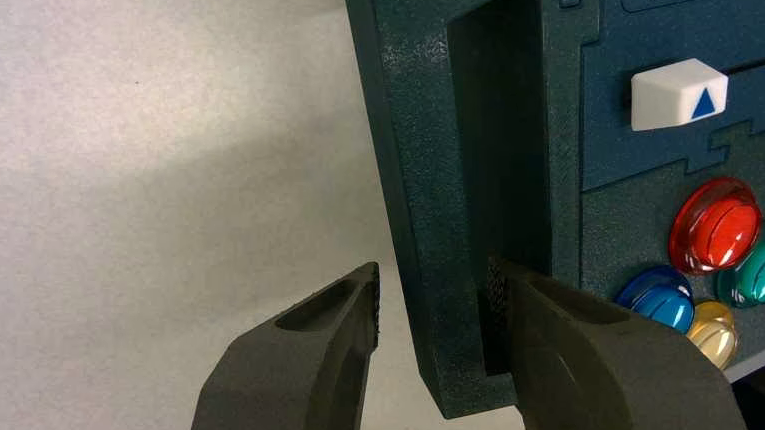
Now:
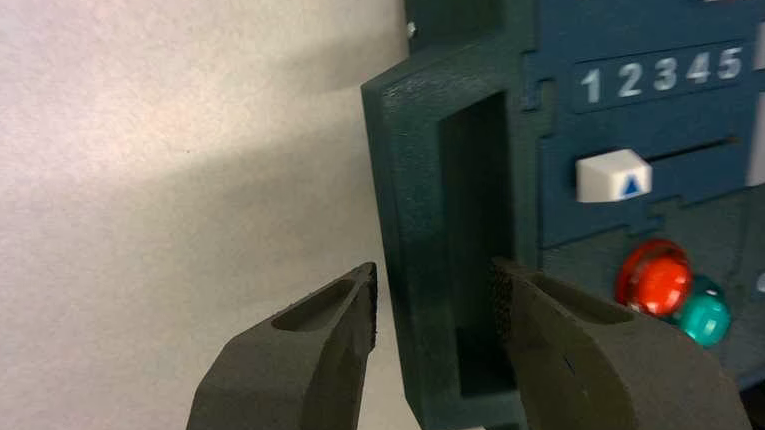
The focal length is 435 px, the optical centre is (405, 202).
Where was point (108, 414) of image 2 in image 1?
[58, 387]
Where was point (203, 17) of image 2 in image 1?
out of view
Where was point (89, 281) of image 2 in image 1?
[19, 232]
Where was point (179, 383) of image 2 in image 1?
[142, 352]
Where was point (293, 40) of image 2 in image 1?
out of view
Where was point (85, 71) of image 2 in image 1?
out of view
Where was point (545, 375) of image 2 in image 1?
on the gripper
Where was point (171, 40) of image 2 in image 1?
out of view
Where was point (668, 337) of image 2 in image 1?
on the gripper
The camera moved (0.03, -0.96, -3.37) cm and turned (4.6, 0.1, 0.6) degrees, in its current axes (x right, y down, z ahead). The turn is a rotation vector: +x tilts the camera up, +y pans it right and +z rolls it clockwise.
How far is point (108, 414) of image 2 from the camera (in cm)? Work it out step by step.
Same point in image 1: (58, 387)
Lens distortion: small
Without the rotation = (58, 387) rotated by (-4.6, -0.1, -0.6) degrees = (45, 434)
Disparity in x = 45 - 108 = -63 px
Pixels from centre = 45 - 405 = -360 px
Depth = (focal length * move right - pixels from centre * move ahead) / disparity = (435 * 0.03 - (-360) * (-3.37)) / (-63) = (13.05 - 1213.2) / (-63) = -1200.15 / (-63) = 19.1 cm
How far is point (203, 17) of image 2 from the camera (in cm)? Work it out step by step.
Same point in image 1: out of view, so can't triangulate
Depth: about 16.5 cm
